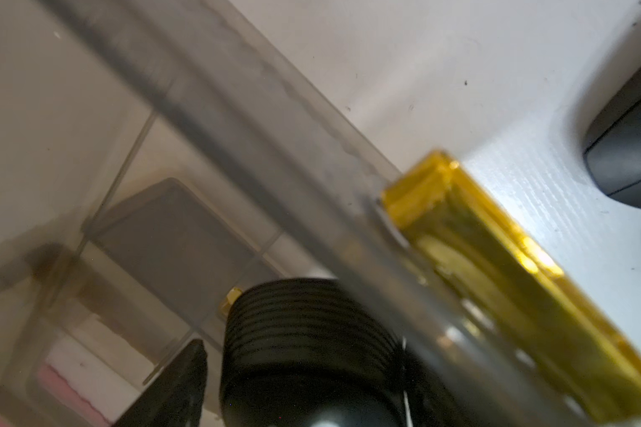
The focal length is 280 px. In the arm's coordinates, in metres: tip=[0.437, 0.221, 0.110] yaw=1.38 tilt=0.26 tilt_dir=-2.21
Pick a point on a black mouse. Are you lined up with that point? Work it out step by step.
Black mouse: pixel (307, 368)
Going straight down, the gripper lands at: (300, 358)
Offset right in the picture ≈ 0.006 m
Offset up in the picture ≈ 0.018 m, after correcting for the viewing angle (in raw pixels, the point is below the landing spot)
Picture right, in the arm's axes = (cos(yaw), sin(yaw)) = (cos(1.38), sin(1.38)) = (0.190, 0.982)
Picture up, in the arm's axes = (-sin(yaw), cos(yaw)) = (-0.982, 0.190)
Move = offset right × picture right + offset up × picture up = 0.006 × (0.190, 0.982) + 0.018 × (-0.982, 0.190) = (-0.017, 0.009) m
Goal = tip + move = (0.437, 0.221) + (-0.017, 0.009) = (0.420, 0.230) m
Distance to move = √((-0.017)² + 0.009²) = 0.019 m
Lined up (within 0.02 m)? 0.019 < 0.02, so yes
